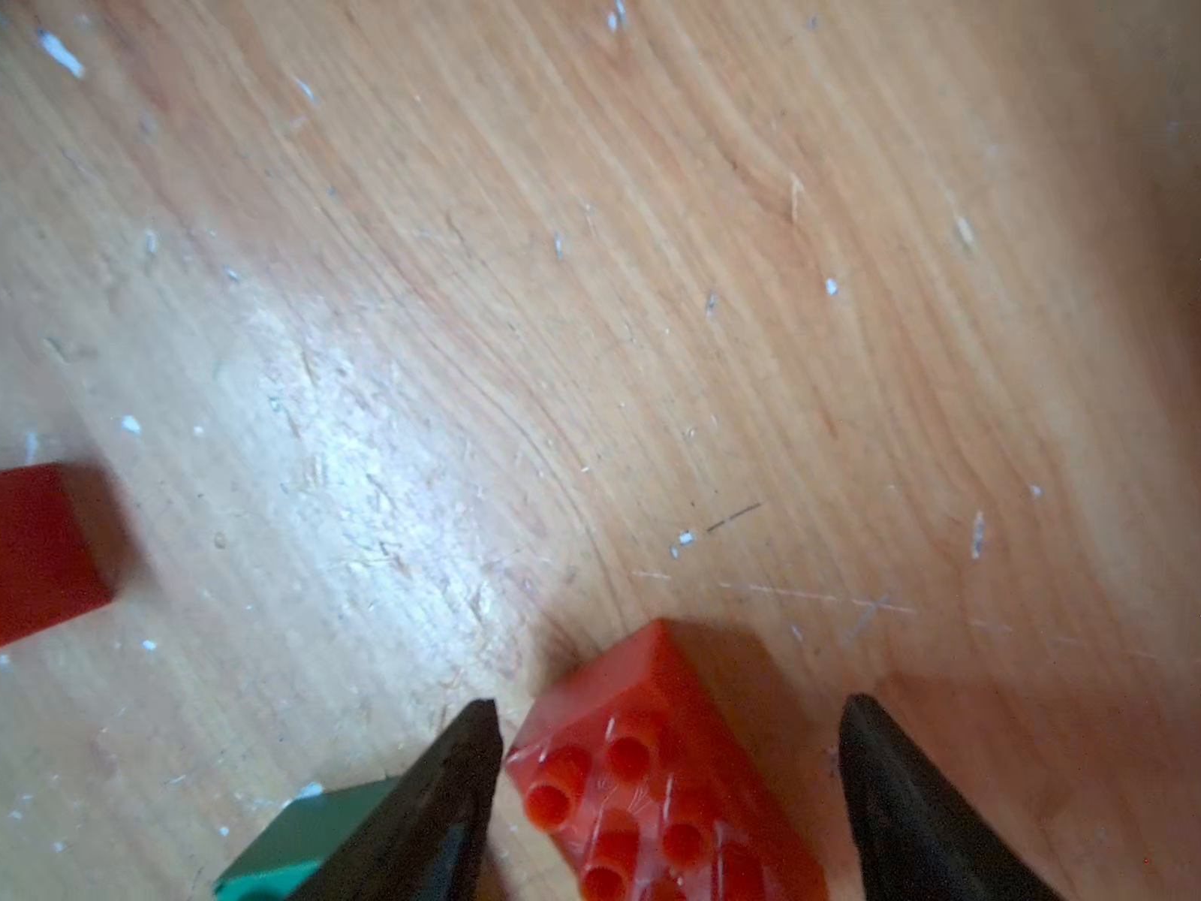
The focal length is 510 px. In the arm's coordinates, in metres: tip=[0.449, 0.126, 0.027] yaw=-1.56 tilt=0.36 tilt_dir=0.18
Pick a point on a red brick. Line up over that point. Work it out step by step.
Red brick: at (651, 780)
Where the gripper would land: (675, 728)
Error right in the image ≈ -0.003 m
Error up in the image ≈ -0.002 m
Image right, in the arm's axes = (cos(yaw), sin(yaw)) = (cos(-1.56), sin(-1.56)) = (0.011, -1.000)
Image up, in the arm's axes = (-sin(yaw), cos(yaw)) = (1.000, 0.011)
Move = error right × image right + error up × image up = -0.003 × (0.011, -1.000) + (-0.002) × (1.000, 0.011) = (-0.002, 0.003) m
New position = tip + move = (0.449, 0.126) + (-0.002, 0.003) = (0.447, 0.129) m
Distance to move = √((-0.002)² + 0.003²) = 0.004 m
Lined up to begin with (within 0.02 m)? 0.004 < 0.02, so yes
